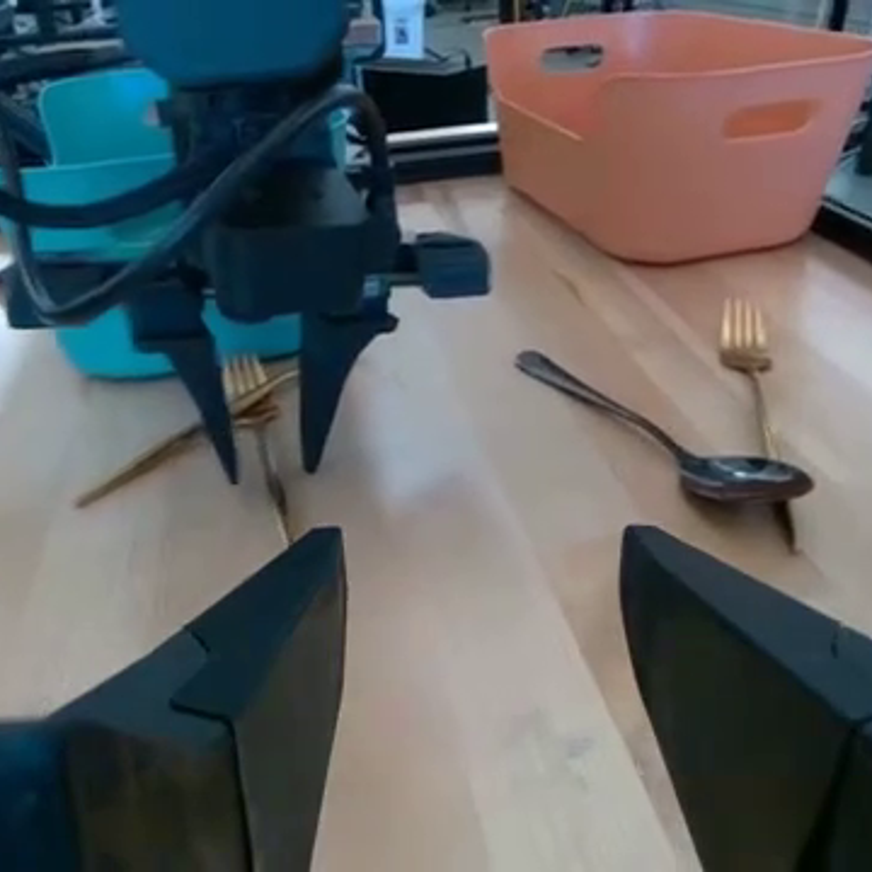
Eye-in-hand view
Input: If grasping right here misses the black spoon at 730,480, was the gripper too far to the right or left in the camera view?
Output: left
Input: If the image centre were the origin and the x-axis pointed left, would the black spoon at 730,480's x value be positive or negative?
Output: negative
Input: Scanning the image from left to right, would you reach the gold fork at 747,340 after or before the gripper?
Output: after
